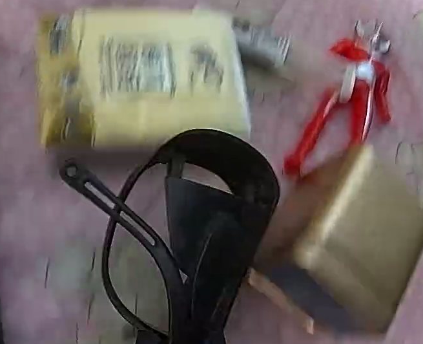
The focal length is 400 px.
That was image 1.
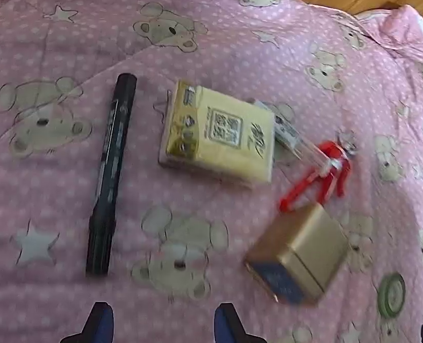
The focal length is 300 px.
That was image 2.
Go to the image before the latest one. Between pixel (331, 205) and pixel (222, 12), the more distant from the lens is pixel (222, 12).
